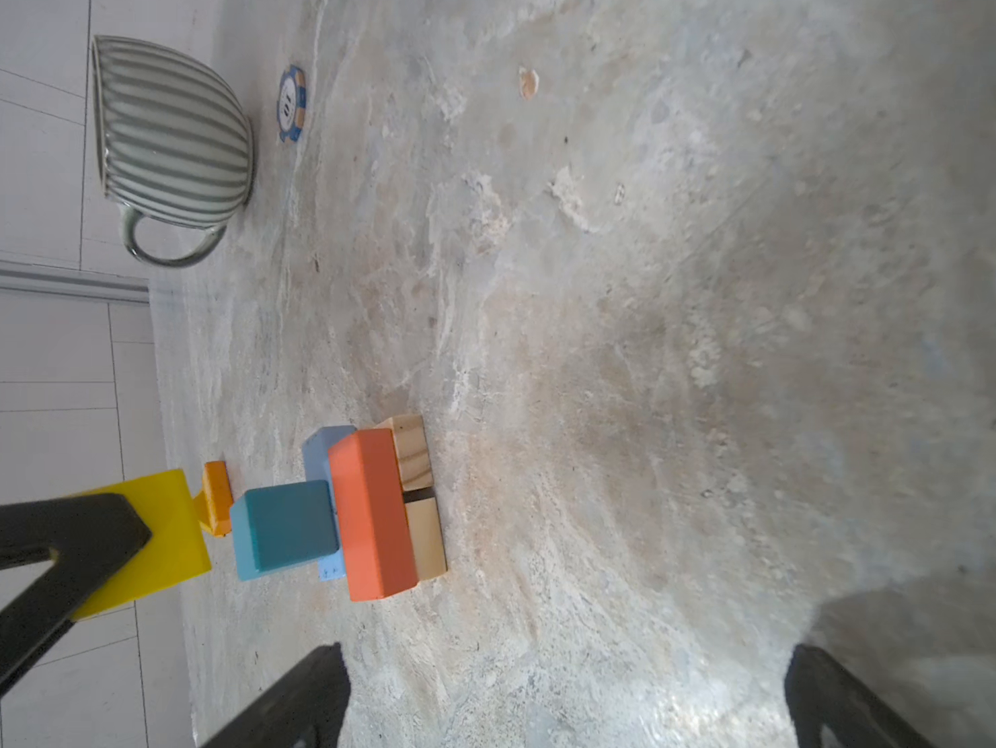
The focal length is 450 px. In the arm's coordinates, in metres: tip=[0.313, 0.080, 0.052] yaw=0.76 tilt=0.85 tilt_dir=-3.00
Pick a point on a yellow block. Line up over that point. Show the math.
Yellow block: pixel (158, 538)
Where the gripper would land: (656, 611)
Gap right in the picture ≈ -0.126 m
Gap up in the picture ≈ 0.014 m
Picture right, in the arm's axes = (cos(yaw), sin(yaw)) = (cos(0.76), sin(0.76)) = (0.725, 0.689)
Picture up, in the arm's axes = (-sin(yaw), cos(yaw)) = (-0.689, 0.725)
Move = gap right · picture right + gap up · picture up = -0.126 · (0.725, 0.689) + 0.014 · (-0.689, 0.725) = (-0.101, -0.077) m
New position = tip + move = (0.313, 0.080) + (-0.101, -0.077) = (0.212, 0.003) m
Length of the move = √((-0.101)² + (-0.077)²) = 0.127 m
Lined up before moving (within 0.02 m)? 0.127 ≥ 0.02, so no
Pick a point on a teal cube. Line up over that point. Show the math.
Teal cube: pixel (282, 528)
Where the gripper would land: (656, 611)
Gap right in the picture ≈ -0.135 m
Gap up in the picture ≈ 0.008 m
Picture right, in the arm's axes = (cos(yaw), sin(yaw)) = (cos(0.76), sin(0.76)) = (0.725, 0.689)
Picture up, in the arm's axes = (-sin(yaw), cos(yaw)) = (-0.689, 0.725)
Move = gap right · picture right + gap up · picture up = -0.135 · (0.725, 0.689) + 0.008 · (-0.689, 0.725) = (-0.103, -0.087) m
New position = tip + move = (0.313, 0.080) + (-0.103, -0.087) = (0.210, -0.007) m
Length of the move = √((-0.103)² + (-0.087)²) = 0.135 m
Lined up before moving (within 0.02 m)? 0.135 ≥ 0.02, so no
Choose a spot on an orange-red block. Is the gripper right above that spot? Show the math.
Orange-red block: pixel (370, 515)
Where the gripper would land: (656, 611)
Gap right in the picture ≈ -0.104 m
Gap up in the picture ≈ 0.014 m
Picture right, in the arm's axes = (cos(yaw), sin(yaw)) = (cos(0.76), sin(0.76)) = (0.725, 0.689)
Picture up, in the arm's axes = (-sin(yaw), cos(yaw)) = (-0.689, 0.725)
Move = gap right · picture right + gap up · picture up = -0.104 · (0.725, 0.689) + 0.014 · (-0.689, 0.725) = (-0.085, -0.062) m
New position = tip + move = (0.313, 0.080) + (-0.085, -0.062) = (0.228, 0.018) m
Length of the move = √((-0.085)² + (-0.062)²) = 0.105 m
Lined up (within 0.02 m)? 0.105 ≥ 0.02, so no
